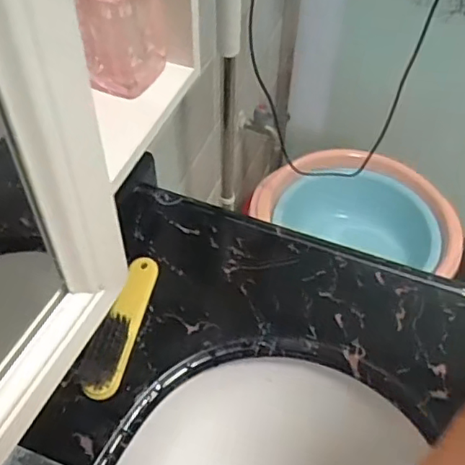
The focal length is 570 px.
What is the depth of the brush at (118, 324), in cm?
61.7
